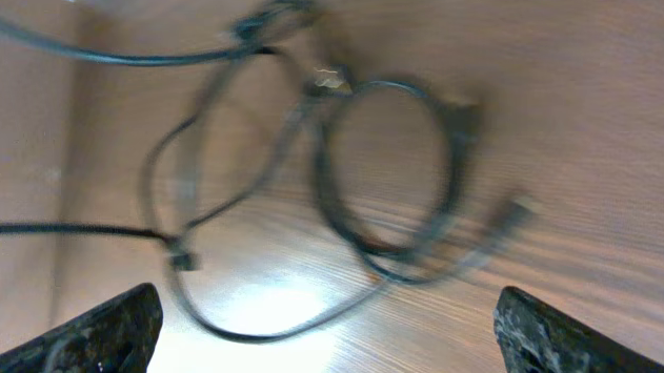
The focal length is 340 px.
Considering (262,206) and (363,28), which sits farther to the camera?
(262,206)

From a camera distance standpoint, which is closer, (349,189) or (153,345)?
(153,345)

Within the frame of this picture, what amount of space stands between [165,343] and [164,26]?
429 millimetres

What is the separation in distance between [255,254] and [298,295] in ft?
0.21

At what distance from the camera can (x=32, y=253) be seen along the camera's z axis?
2.529ft

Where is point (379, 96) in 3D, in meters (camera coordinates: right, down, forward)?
(0.033, -0.064, 0.242)

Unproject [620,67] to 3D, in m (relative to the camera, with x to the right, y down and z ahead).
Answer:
(0.134, -0.055, 0.158)

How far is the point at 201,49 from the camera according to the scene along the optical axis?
1.325 ft

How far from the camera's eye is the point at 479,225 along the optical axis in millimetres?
195

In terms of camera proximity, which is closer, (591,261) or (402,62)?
(591,261)

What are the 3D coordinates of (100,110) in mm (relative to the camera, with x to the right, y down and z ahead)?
(-442, -145, 640)

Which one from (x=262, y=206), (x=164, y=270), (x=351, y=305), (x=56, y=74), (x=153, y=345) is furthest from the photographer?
(x=56, y=74)

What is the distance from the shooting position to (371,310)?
0.24m

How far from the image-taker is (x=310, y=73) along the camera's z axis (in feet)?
0.94

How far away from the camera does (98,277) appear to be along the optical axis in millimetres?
608

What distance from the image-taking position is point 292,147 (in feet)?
0.97

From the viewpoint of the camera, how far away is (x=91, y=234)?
64.5 centimetres

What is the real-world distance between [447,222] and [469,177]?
0.03m

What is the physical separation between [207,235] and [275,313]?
130mm

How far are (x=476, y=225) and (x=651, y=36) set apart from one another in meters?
0.12

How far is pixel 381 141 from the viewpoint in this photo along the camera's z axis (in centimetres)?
23.9

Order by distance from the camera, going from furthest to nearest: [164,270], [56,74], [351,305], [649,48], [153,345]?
[56,74] → [164,270] → [351,305] → [649,48] → [153,345]

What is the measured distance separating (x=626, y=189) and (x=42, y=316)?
42.68 inches
